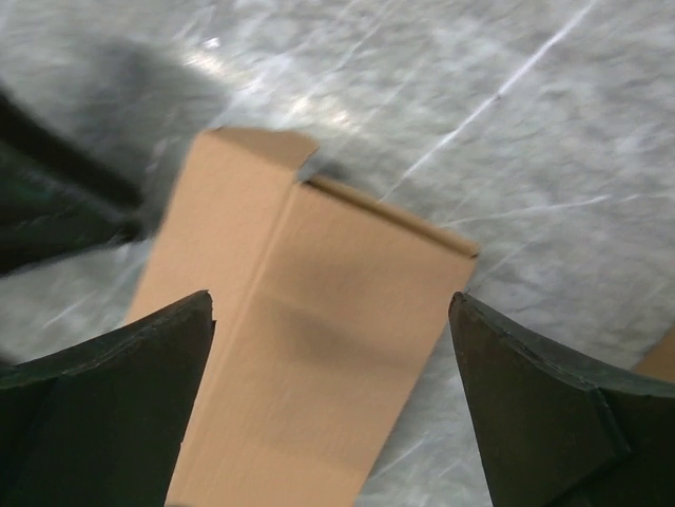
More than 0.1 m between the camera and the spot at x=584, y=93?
Yes.
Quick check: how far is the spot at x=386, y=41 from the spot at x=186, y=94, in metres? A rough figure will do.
0.13 m.
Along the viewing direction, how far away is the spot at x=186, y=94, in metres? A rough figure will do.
0.26 m.
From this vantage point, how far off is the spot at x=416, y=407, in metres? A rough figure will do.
0.26 m.
